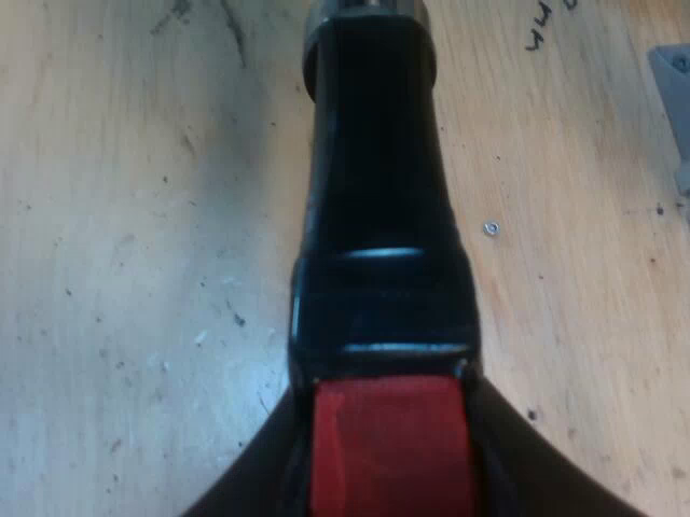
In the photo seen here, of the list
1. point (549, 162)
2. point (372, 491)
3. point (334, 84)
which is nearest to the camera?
point (372, 491)

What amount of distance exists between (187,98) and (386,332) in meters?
0.195

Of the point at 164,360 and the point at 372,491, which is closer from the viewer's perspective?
the point at 372,491

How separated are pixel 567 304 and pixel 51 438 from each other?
18.5cm

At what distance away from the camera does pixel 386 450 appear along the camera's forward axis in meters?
0.084

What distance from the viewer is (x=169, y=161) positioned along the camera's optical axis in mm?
246

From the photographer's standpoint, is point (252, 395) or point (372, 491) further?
point (252, 395)

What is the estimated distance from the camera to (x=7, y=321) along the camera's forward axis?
224 millimetres

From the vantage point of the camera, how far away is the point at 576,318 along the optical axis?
0.793ft

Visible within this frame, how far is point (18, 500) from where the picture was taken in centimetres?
20.9

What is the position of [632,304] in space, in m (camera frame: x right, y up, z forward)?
(0.104, -0.011, 0.245)

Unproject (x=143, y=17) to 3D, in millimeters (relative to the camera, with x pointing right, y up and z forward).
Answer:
(-84, 103, 263)

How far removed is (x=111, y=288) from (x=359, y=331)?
166mm

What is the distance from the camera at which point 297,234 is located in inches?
9.57

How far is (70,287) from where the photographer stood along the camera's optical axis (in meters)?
0.230

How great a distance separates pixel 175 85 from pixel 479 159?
0.122 m

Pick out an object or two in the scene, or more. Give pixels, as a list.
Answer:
- small metal ring (492, 228)

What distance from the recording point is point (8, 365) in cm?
22.0
